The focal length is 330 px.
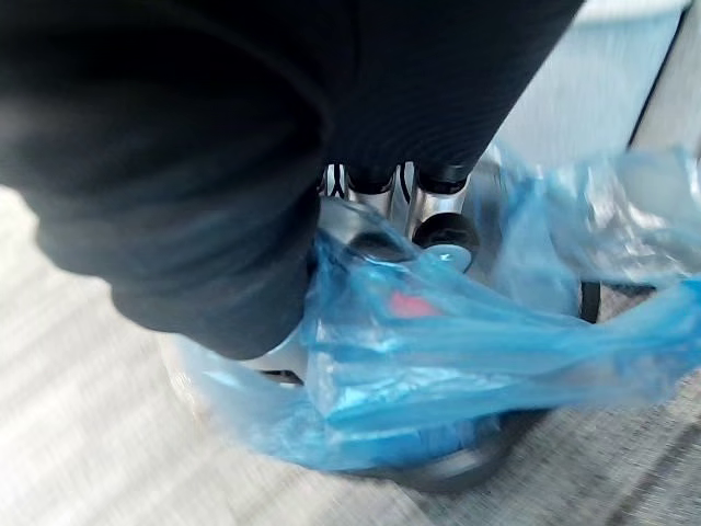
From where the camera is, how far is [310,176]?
6.5cm

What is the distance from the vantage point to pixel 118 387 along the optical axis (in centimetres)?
54.0

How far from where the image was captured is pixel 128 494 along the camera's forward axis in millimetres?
430

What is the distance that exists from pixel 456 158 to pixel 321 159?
0.038m

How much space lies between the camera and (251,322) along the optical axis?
88mm

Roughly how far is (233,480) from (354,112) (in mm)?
454

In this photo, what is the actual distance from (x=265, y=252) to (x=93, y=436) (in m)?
0.616

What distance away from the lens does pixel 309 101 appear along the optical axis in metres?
0.050

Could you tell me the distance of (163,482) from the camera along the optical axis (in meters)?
0.424

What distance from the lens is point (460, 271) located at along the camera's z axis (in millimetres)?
112

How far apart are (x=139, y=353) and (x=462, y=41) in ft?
2.144

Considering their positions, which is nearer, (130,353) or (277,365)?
(277,365)

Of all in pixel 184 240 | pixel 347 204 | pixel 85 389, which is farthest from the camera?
pixel 85 389

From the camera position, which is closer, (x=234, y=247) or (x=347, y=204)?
(x=234, y=247)

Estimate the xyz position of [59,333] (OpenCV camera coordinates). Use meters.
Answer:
(-0.578, 0.117, 0.677)

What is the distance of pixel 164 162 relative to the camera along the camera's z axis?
0.046 m

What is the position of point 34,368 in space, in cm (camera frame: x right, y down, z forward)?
(-59.9, 18.0, 64.2)

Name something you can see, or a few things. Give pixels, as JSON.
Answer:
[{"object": "bunched bag film", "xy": [460, 329]}]
